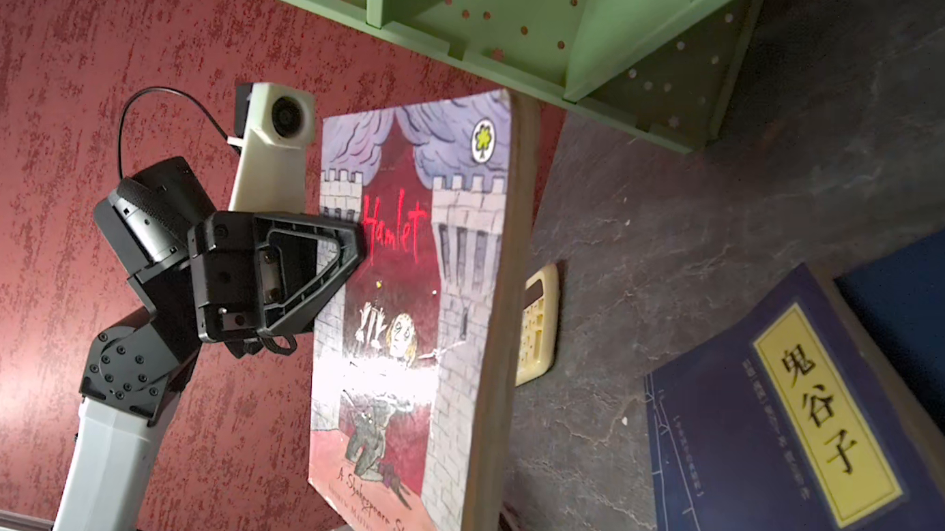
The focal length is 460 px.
Estimate the actual length of the yellow title label.
A: 430 millimeters
B: 195 millimeters
C: 89 millimeters
C
I want to know how far the blue book located at <941, 330> is from the camera.
A: 179 millimeters
B: 419 millimeters
C: 274 millimeters
A
please estimate depth for the yellow title label
A: 282 millimeters
B: 178 millimeters
B
